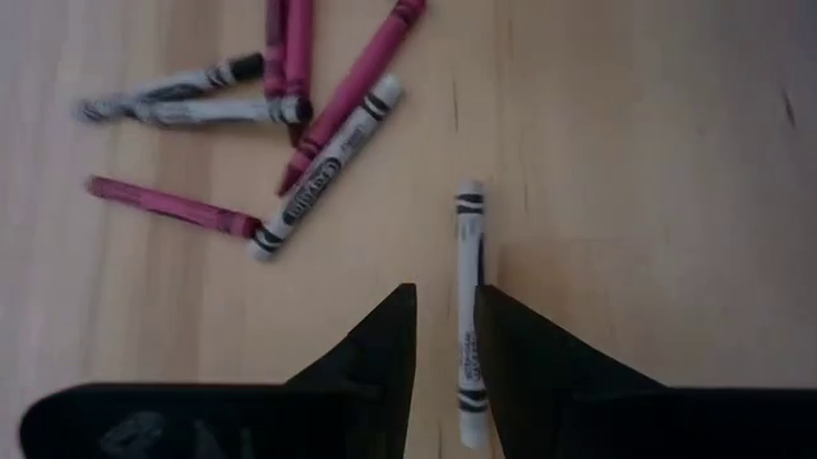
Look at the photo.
- fingers to the grey crayon near (188, 84) forward along the gripper's pointing direction: 3.1 inches.
- jaw tips to the red crayon near (236, 223) forward along the gripper's pointing direction: 1.8 inches.
- fingertip line-up move for the red crayon near (236, 223): 2.9 inches to the left, then 0.3 inches up.
- end effector lateral offset to the white crayon near (475, 435): 0.4 inches to the right.
- the grey crayon near (188, 84) left/right from fingers: 3.9 inches to the left.
- depth to the white crayon near (475, 435): 5.1 inches.
